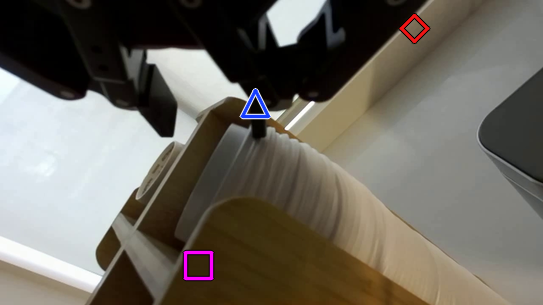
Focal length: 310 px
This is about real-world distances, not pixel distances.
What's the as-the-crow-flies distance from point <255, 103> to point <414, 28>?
80.4cm
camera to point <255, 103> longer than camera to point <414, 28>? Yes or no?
no
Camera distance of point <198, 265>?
12.0cm
